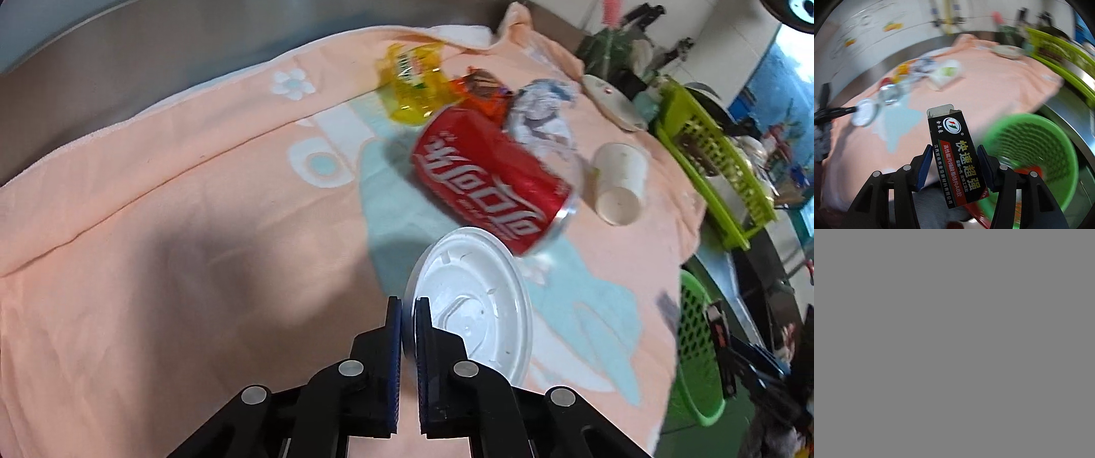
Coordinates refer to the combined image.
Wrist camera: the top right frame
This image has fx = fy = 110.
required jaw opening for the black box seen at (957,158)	42 mm.
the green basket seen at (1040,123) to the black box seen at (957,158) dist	250 mm.
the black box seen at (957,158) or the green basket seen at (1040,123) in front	The black box.
